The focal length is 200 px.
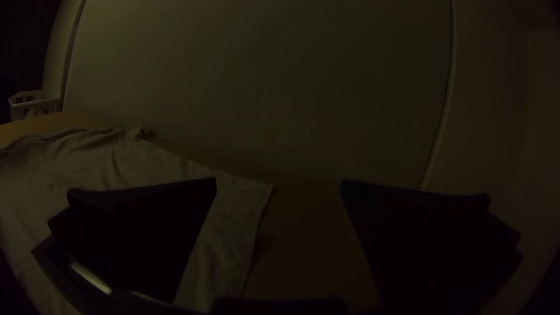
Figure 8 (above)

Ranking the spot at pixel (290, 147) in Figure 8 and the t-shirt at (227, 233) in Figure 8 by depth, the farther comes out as the spot at pixel (290, 147) in Figure 8.
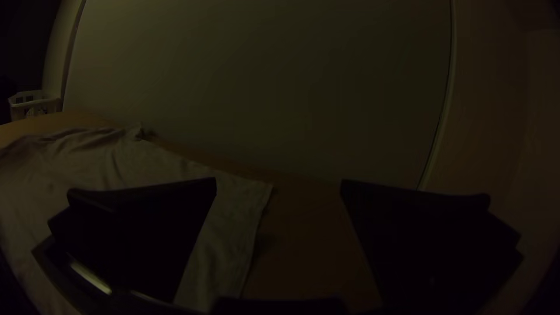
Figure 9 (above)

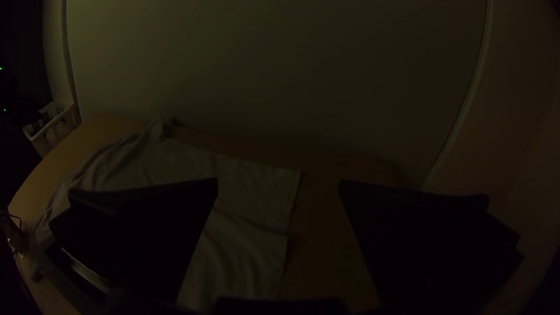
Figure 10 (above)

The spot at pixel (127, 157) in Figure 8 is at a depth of 37.5cm.
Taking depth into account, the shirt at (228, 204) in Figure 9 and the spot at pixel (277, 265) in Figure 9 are 15.2cm apart.
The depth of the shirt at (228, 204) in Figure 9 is 33.9cm.
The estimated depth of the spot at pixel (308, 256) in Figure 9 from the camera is 25.3cm.
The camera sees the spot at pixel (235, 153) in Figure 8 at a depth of 61.3cm.
